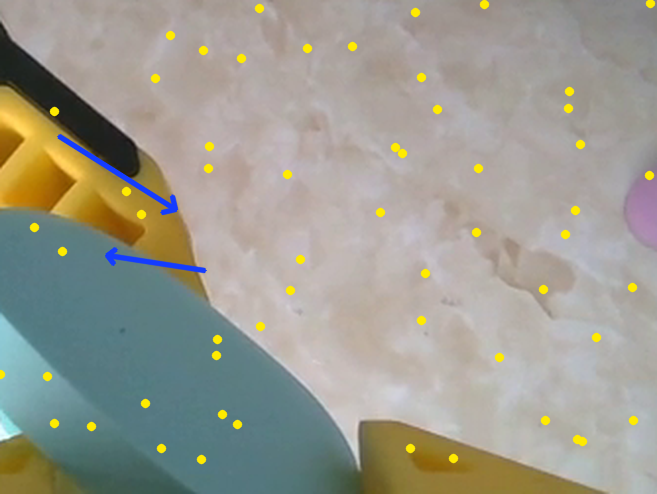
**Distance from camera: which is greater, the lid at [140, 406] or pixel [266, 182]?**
Pixel [266, 182].

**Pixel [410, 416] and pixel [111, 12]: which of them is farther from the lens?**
Pixel [111, 12].

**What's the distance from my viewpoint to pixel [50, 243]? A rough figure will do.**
10cm.

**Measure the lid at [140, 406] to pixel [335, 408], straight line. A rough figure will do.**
36cm.

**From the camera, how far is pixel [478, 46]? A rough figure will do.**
44cm.

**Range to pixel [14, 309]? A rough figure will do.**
8cm.

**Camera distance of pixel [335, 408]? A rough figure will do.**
44cm.

